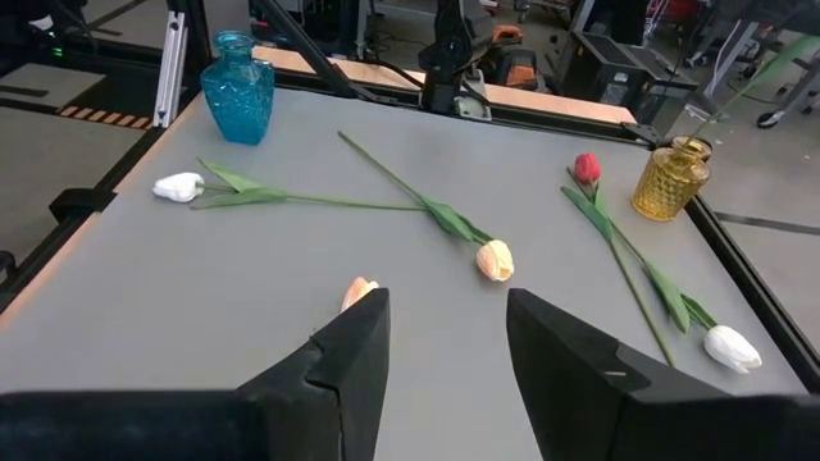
Question: Cropping steadily from the left border, which object starts losing pixels first: the cream tulip near column 493, row 256 or the white tulip near column 730, row 350?
Options: the cream tulip | the white tulip
Answer: the cream tulip

Question: From the viewpoint of someone facing the lens, which side is the cream tulip near column 493, row 256 on when compared to the white tulip near column 730, row 350, left or right?
Options: right | left
Answer: right

